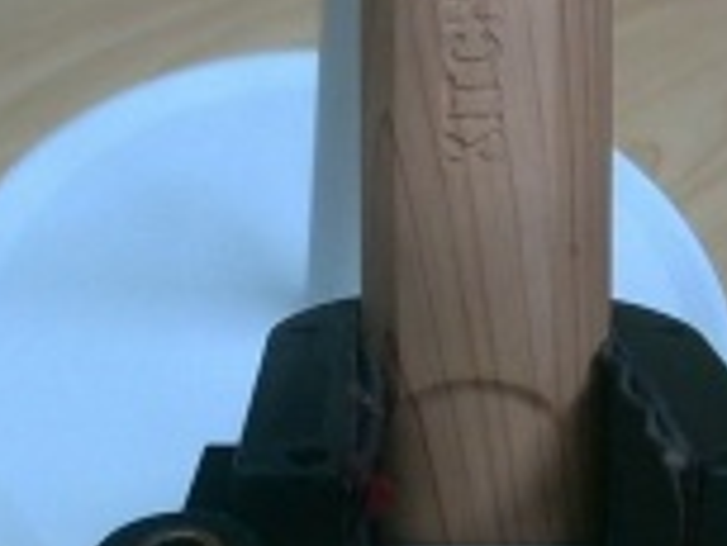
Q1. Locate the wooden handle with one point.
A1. (491, 144)

